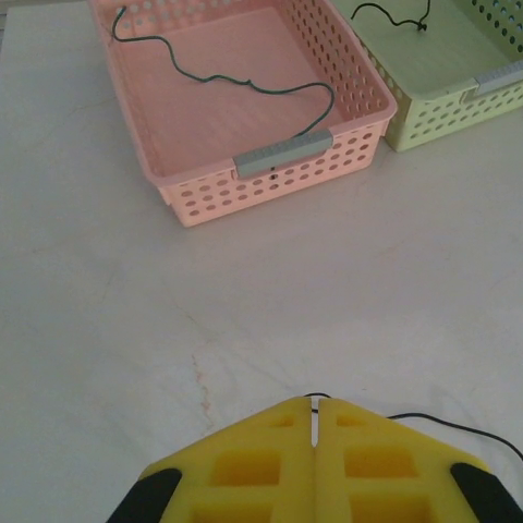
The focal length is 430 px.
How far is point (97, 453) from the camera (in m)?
0.31
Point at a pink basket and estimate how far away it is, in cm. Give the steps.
Pixel: (288, 163)
Opposite edges: (126, 118), (357, 41)
Span in pixels = sqrt((357 - 126)^2 + (118 - 41)^2) = 243 px
Actual span: about 21.1 cm
Distance = focal length * actual span / span in pixels = 430 * 21.1 / 243 = 37.3 cm
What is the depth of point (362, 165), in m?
0.41
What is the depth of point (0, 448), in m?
0.31
